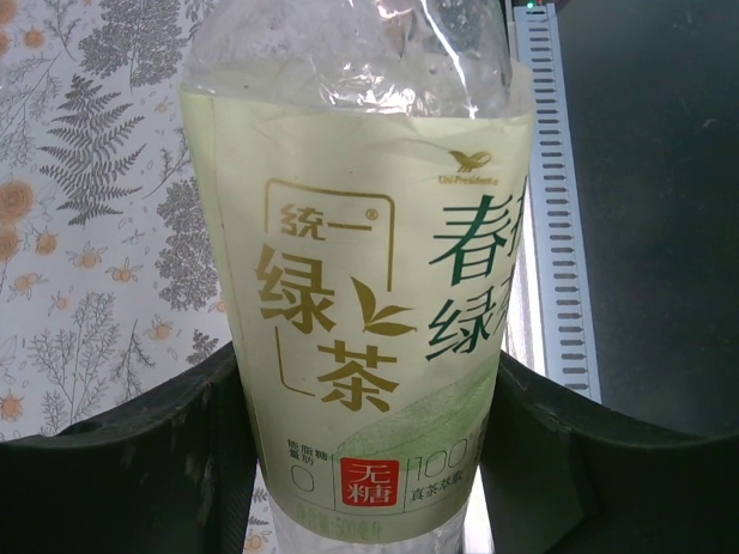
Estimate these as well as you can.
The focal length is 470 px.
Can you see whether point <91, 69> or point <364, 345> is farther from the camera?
point <91, 69>
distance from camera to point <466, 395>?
about 8.8 cm
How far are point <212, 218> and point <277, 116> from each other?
about 2.3 cm
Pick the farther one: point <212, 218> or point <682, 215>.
point <682, 215>
